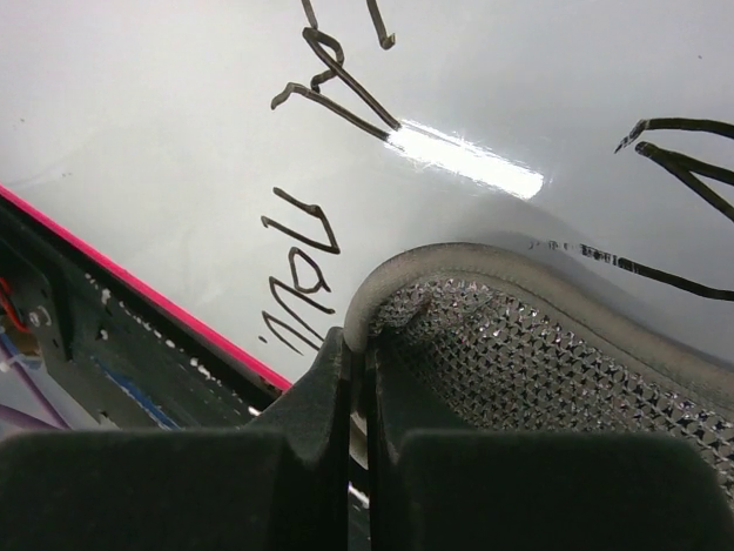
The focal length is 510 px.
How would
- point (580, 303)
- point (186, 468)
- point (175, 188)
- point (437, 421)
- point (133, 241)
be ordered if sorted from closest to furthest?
point (186, 468) → point (437, 421) → point (580, 303) → point (175, 188) → point (133, 241)

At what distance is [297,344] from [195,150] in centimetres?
7.5

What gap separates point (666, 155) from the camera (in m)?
0.093

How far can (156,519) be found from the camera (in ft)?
0.097

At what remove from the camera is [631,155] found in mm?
96

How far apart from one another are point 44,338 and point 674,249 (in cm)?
35.2

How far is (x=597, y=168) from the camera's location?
0.101m

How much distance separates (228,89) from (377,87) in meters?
0.054

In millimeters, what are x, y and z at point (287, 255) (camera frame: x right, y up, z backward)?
(-26, 6, -167)

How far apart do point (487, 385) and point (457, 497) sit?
0.103m

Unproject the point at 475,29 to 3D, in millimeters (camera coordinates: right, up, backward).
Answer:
(22, 50, -104)

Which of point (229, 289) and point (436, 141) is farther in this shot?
point (229, 289)

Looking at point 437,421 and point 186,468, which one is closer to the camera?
point 186,468

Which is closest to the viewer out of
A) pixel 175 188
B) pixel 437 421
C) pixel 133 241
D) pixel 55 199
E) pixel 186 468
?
pixel 186 468

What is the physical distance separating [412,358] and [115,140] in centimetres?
14.6

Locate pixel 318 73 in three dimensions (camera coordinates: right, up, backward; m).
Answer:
(-0.012, 0.052, -0.131)

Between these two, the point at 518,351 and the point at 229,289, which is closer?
the point at 518,351

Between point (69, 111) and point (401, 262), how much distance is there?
0.167 m

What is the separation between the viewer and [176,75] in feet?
0.532

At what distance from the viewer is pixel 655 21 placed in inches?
3.40

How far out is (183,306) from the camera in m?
0.218

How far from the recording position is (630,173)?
9.8 cm

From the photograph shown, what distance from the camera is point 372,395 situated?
0.092m
